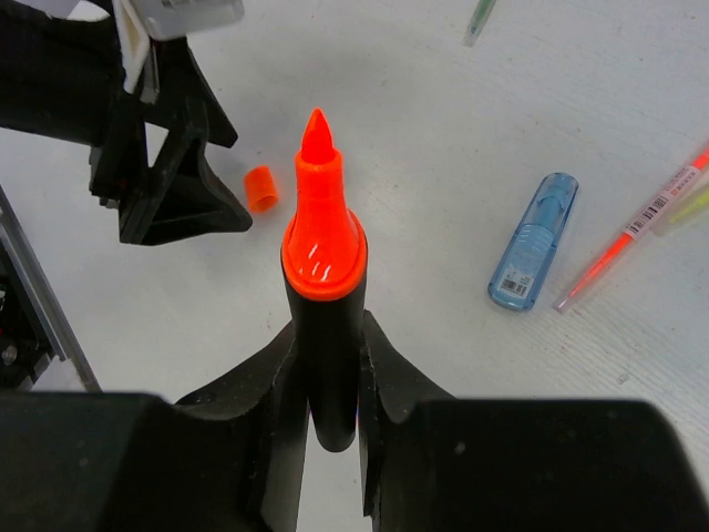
- the surface at (389, 368) z distance from camera: 9.3 centimetres.
- viewer distance to the surface at (227, 239): 35.8 centimetres.
- range to the surface at (255, 387): 8.2 centimetres.
- the surface at (599, 115) z-depth: 26.2 centimetres.
- depth of the surface at (667, 391): 21.5 centimetres.
- the surface at (666, 112) camera distance: 24.7 centimetres.
- the surface at (532, 356) depth estimate: 24.4 centimetres.
